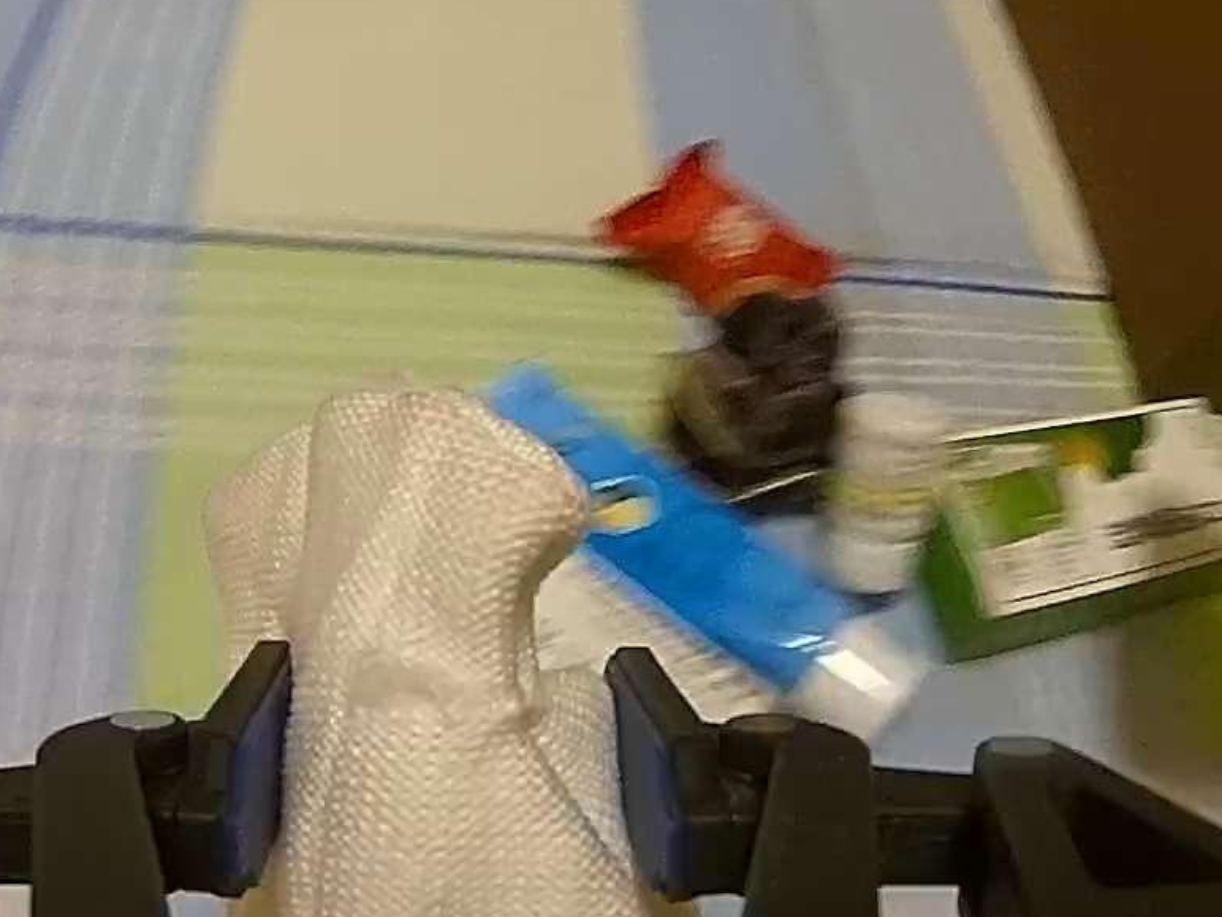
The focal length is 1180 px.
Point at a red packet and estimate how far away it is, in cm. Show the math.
Pixel: (721, 238)
Edge pixels: (678, 292), (762, 202)
Size in the image = √((762 - 678)² + (292 - 202)²) = 123 px
Real size ≈ 3.8 cm
Distance from the camera = focal length × real size / size in the image = 1180 × 3.8 / 123 = 36.5 cm
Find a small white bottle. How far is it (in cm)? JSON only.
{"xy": [887, 491], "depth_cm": 28.2}
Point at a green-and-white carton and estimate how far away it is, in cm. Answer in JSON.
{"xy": [1092, 523], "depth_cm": 29.1}
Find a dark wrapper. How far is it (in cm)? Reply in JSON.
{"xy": [760, 396], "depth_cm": 29.8}
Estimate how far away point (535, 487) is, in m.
0.146
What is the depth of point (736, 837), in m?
0.098
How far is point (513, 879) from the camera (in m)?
0.112
